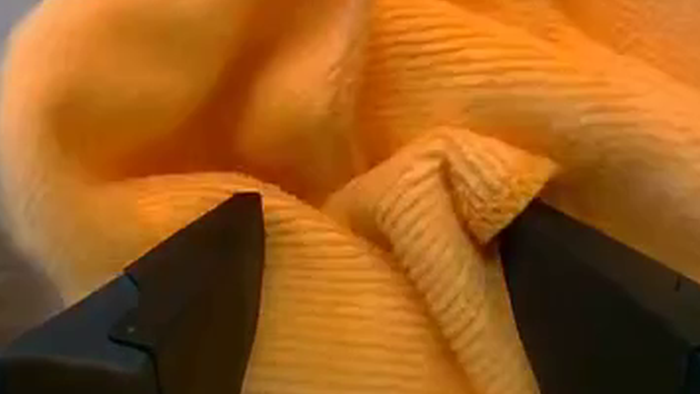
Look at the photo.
- What's the left/right, up/down, in/out move that gets the jaws onto the yellow towel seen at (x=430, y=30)?
A: 0.01 m right, 0.03 m up and 0.01 m forward
B: 0.01 m right, 0.03 m down and 0.01 m forward
- A
